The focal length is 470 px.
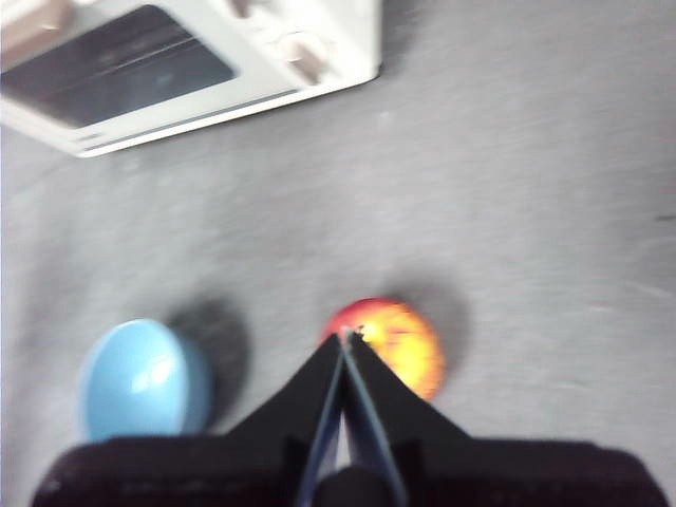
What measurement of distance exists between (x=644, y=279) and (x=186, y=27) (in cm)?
33.8

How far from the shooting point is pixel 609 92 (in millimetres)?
315

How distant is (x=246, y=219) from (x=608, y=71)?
0.308 m

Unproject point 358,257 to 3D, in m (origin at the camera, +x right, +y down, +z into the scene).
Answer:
(0.010, 0.004, 0.375)

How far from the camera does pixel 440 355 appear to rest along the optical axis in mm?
325

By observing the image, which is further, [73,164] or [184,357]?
[73,164]

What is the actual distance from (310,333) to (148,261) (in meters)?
0.216

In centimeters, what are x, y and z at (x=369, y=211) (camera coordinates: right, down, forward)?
(1.8, -3.2, 38.0)

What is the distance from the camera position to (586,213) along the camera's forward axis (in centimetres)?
30.3

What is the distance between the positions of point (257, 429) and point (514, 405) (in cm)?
25.5

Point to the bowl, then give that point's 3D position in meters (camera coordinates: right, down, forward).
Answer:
(143, 381), at (-0.184, 0.117, 0.432)

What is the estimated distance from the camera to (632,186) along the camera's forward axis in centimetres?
29.5

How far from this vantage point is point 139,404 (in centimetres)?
42.8

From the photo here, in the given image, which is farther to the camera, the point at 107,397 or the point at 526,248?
the point at 107,397

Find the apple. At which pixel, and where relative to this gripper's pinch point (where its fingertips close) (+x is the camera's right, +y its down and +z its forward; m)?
(393, 342), offset (0.028, 0.027, 0.144)

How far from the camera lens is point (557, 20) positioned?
0.346m

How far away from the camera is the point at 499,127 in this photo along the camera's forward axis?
34.6cm

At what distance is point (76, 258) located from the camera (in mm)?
552

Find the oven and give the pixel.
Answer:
(191, 63)
